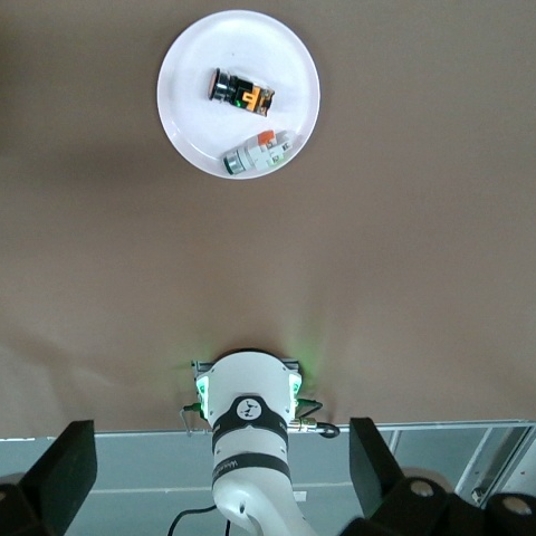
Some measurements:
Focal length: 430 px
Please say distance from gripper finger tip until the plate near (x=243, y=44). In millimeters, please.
424
